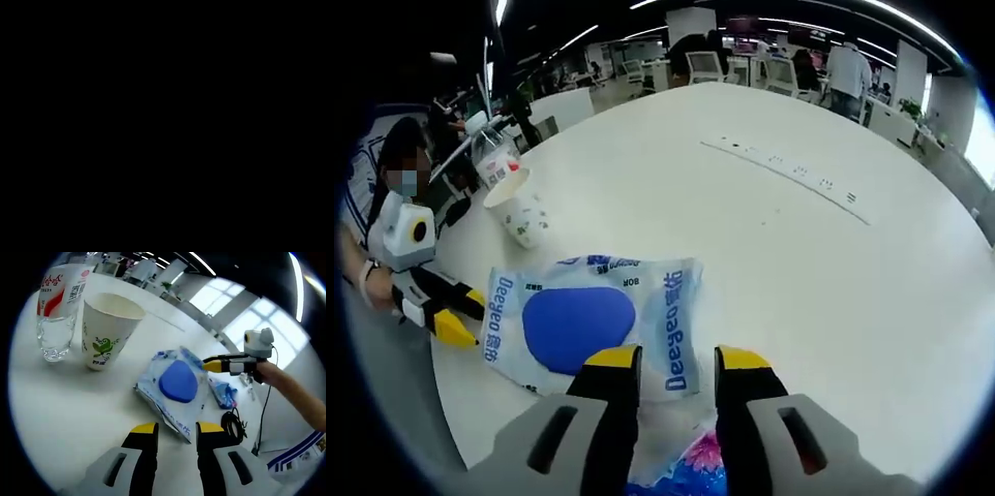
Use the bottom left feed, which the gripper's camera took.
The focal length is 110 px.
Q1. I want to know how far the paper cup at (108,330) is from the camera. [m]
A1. The paper cup at (108,330) sits about 0.074 m away.

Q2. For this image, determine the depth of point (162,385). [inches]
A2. The depth is 6.3 in.

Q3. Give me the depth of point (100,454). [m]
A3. About 0.064 m from the camera.

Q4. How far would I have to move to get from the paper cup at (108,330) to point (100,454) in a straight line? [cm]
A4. The distance is about 11.4 cm.

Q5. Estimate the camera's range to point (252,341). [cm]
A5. 18.7 cm.

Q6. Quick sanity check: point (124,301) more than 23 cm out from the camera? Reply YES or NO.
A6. NO

